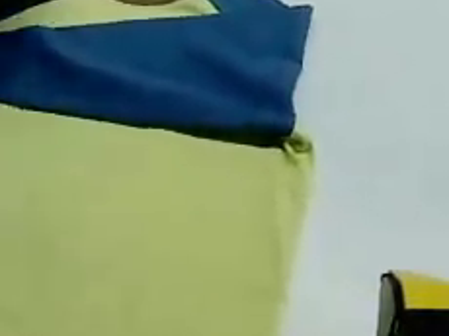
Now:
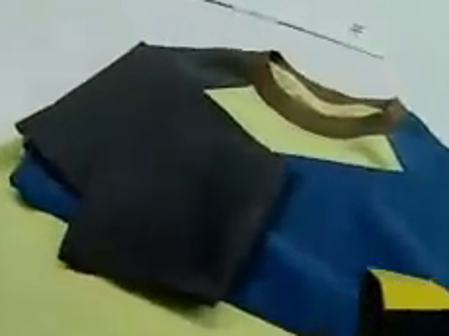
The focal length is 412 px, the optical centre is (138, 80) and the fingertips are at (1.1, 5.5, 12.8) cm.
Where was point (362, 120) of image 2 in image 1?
out of view
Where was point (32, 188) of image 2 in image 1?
out of view
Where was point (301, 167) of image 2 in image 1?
[133, 26]
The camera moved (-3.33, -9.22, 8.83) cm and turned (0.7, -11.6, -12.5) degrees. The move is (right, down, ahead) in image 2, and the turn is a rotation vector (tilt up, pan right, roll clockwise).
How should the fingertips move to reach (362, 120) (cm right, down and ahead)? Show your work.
Same point in image 1: out of view, so can't triangulate
Depth by eye ≈ 27.7 cm
Right of the camera ≈ 16.8 cm
Down from the camera ≈ 3.0 cm
From the fingertips = (right, down, depth) - fingertips = (16.8, 3.0, 27.7) - (1.1, 5.5, 12.8) = (15.7, -2.5, 14.9) cm
Would closing now pinch that exact spot? no
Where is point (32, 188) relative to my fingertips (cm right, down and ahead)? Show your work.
Same point in image 1: out of view, so can't triangulate
Depth by eye ≈ 25.8 cm
Right of the camera ≈ -7.0 cm
Down from the camera ≈ 7.1 cm
From the fingertips = (right, down, depth) - fingertips = (-7.0, 7.1, 25.8) - (1.1, 5.5, 12.8) = (-8.1, 1.6, 13.0) cm
Would closing now pinch that exact spot? no
